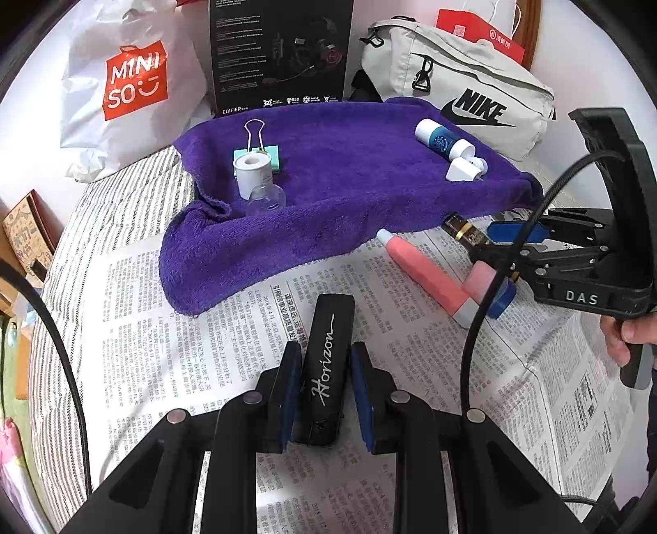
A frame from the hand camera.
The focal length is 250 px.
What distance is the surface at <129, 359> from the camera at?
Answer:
approx. 0.113 m
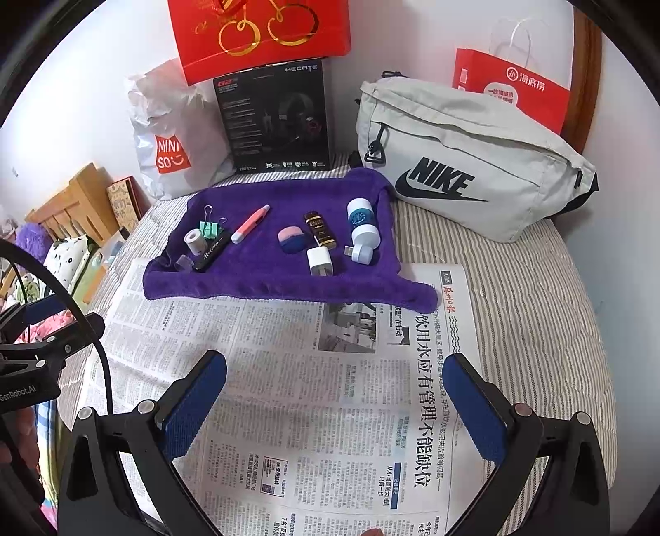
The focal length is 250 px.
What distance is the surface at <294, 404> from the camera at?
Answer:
approx. 0.221 m
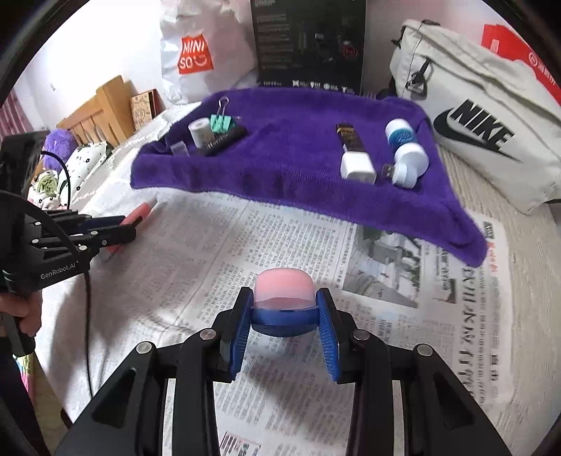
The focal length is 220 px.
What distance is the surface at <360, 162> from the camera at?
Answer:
approx. 0.172 m
